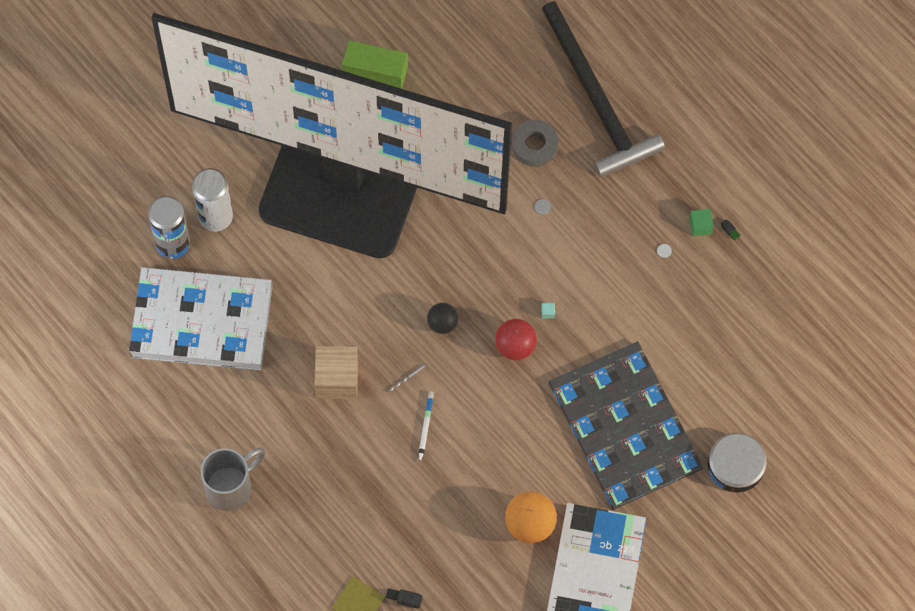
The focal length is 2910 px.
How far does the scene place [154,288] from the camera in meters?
4.386

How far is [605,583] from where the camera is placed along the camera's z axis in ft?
13.930

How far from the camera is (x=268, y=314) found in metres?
4.403

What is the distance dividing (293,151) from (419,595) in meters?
0.731

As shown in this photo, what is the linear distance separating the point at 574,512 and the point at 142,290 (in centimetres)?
73.2

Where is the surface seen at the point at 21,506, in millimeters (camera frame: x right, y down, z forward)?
(-645, 296, 4298)

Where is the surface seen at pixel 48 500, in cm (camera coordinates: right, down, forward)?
(-60.5, 28.8, 430.2)

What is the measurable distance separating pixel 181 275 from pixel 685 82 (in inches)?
33.20

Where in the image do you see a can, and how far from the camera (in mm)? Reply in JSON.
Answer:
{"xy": [169, 227], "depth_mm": 4309}

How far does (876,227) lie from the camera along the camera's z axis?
4.461 meters

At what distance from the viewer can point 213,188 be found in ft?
14.200

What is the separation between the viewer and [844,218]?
446.5 cm

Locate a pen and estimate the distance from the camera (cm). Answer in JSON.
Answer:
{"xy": [426, 424], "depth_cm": 433.8}

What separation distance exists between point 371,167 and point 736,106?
0.608 m

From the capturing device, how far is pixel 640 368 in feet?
14.328

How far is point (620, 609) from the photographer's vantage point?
4.233 meters
